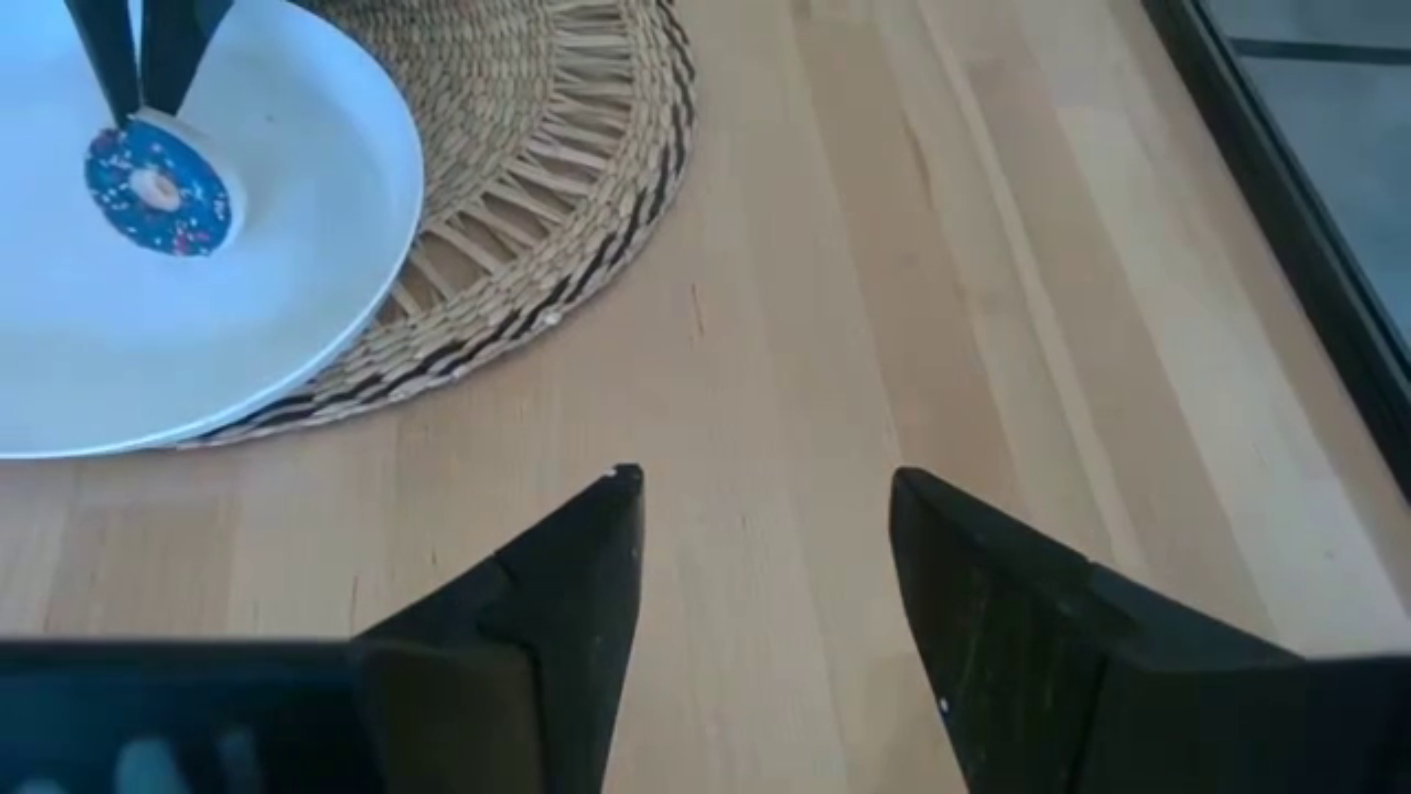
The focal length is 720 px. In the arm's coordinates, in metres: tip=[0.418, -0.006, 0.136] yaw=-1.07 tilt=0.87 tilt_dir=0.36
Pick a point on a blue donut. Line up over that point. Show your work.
Blue donut: at (159, 190)
Going straight down, the gripper lands at: (659, 660)
Gap right in the image ~ -0.174 m
Gap up in the image ~ 0.130 m
Image right, in the arm's axes = (cos(yaw), sin(yaw)) = (cos(-1.07), sin(-1.07)) = (0.480, -0.877)
Image up, in the arm's axes = (-sin(yaw), cos(yaw)) = (0.877, 0.480)
Move = gap right * image right + gap up * image up = -0.174 * (0.480, -0.877) + 0.130 * (0.877, 0.480) = (0.030, 0.215) m
Goal = tip + move = (0.418, -0.006) + (0.030, 0.215) = (0.448, 0.209) m
Distance to move = sqrt(0.030**2 + 0.215**2) = 0.217 m
Already lined up (within 0.02 m)? 0.217 >= 0.02, so no
